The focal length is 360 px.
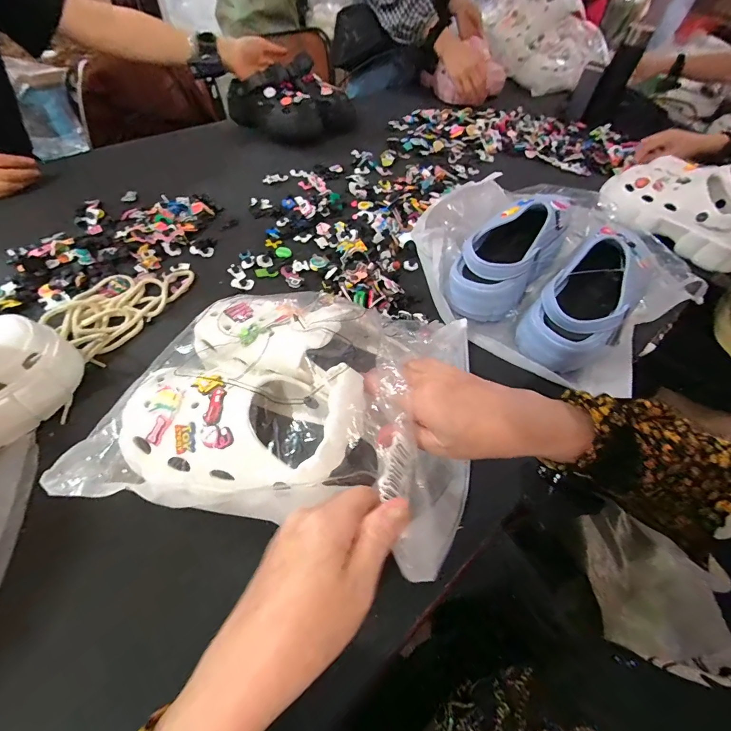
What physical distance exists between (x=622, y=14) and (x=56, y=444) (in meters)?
2.881

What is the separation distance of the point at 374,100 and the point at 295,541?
1.337m

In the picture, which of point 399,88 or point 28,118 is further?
point 28,118

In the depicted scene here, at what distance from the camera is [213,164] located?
2.458 ft

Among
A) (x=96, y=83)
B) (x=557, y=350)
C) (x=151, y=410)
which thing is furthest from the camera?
(x=96, y=83)

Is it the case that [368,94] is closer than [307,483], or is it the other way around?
[307,483]

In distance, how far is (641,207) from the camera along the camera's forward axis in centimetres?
67.4

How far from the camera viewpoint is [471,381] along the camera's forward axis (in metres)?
0.289

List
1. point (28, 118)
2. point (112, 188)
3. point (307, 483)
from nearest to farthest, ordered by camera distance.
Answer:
point (307, 483)
point (112, 188)
point (28, 118)

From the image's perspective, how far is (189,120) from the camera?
1.242m

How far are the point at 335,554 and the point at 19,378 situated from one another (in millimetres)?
361

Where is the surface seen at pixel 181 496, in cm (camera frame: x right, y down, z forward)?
(-15.8, 11.2, 30.5)

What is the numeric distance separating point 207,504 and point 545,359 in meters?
0.405

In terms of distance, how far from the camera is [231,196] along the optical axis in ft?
2.201

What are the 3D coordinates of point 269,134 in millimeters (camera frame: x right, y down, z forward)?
(-219, -527, 811)

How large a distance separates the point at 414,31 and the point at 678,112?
0.997 meters

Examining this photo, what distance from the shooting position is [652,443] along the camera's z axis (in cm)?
27.9

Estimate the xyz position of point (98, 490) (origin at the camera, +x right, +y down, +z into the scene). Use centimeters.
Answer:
(-22.2, 10.4, 29.5)

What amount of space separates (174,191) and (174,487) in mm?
598

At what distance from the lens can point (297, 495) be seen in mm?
273

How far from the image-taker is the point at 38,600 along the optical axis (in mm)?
290

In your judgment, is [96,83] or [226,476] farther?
[96,83]

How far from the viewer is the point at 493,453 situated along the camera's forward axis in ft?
0.895
